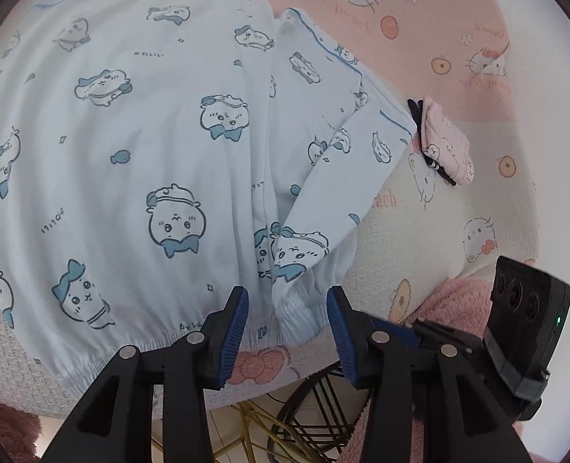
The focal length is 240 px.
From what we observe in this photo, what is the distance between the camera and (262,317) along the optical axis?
0.445ft

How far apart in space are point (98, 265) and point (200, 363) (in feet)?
0.228

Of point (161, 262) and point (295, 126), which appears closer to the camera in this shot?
point (161, 262)

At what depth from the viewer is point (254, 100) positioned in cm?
14.7

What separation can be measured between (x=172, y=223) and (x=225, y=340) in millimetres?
65

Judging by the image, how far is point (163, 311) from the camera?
4.15 inches

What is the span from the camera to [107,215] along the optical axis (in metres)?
0.093

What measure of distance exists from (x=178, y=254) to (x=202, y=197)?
1.28 inches

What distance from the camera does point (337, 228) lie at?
0.150m

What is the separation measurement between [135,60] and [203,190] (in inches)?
4.40

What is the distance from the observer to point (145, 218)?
103mm

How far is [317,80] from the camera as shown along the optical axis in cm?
19.6

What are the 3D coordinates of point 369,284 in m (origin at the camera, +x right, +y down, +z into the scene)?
(0.081, 0.052, 0.216)

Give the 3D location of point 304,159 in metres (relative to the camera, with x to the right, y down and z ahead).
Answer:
(0.014, -0.052, 0.166)

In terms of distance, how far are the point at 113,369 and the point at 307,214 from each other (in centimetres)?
12.9

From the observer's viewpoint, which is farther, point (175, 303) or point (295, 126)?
point (295, 126)

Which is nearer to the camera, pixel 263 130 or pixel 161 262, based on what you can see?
pixel 161 262

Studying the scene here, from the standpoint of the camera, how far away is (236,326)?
9.2 centimetres

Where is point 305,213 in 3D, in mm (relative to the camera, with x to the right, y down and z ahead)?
(13, -11, 144)

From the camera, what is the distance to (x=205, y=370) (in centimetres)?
6.5

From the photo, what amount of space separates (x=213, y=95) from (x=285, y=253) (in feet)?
0.368
